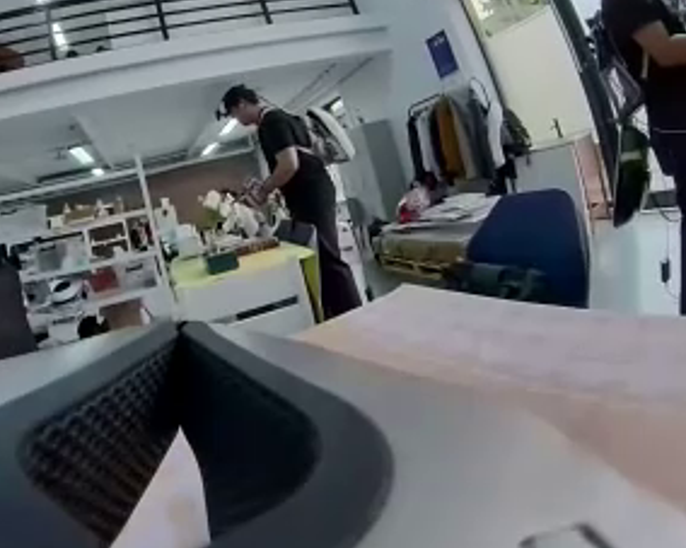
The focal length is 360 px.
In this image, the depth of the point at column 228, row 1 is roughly 326 cm.
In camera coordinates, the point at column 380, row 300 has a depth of 95 cm.
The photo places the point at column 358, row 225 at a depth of 522 cm.
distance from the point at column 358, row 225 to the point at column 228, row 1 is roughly 339 cm
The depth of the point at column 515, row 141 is 317 cm.
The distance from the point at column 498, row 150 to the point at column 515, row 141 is 17 cm.
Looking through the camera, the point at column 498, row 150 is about 321 cm away.
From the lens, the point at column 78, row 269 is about 293 cm away.
